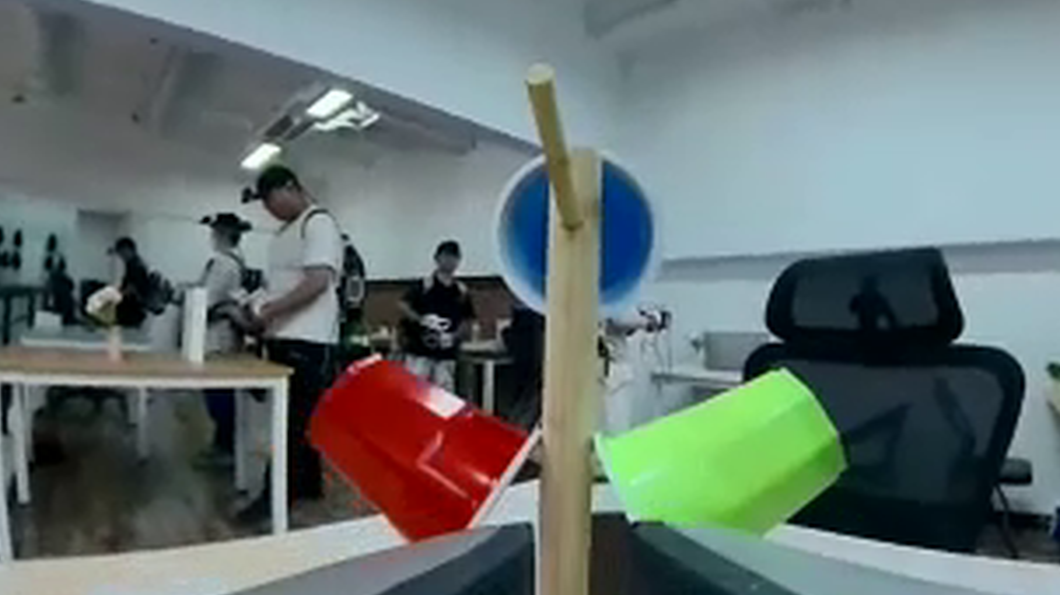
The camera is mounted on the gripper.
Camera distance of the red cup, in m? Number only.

0.187

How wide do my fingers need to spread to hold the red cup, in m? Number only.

0.053

